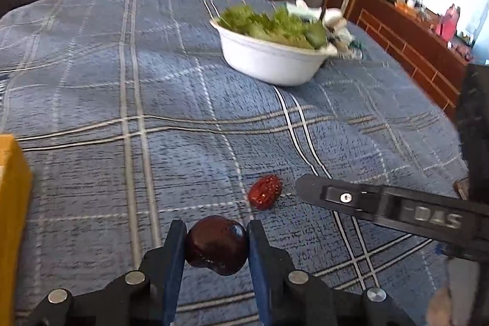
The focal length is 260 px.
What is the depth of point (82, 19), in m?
0.366
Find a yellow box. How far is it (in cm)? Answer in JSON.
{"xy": [6, 213], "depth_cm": 12.5}
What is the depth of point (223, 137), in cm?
22.8
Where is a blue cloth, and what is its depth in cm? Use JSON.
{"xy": [133, 111], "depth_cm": 22.2}
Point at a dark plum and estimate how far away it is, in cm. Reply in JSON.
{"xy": [215, 251], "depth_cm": 10.6}
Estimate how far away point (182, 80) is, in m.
0.266
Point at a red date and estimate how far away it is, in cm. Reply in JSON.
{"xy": [264, 192], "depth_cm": 18.9}
